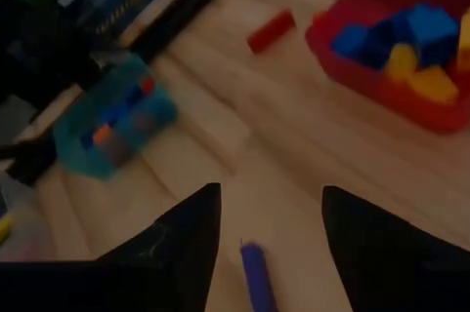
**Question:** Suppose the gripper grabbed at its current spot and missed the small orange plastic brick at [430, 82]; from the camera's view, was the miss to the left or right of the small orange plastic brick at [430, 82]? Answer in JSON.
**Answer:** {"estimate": "left"}

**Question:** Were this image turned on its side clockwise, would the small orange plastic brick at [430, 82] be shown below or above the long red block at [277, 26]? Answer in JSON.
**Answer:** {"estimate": "below"}

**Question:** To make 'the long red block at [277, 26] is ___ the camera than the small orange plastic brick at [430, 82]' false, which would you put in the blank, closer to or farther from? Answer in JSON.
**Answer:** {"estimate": "closer to"}

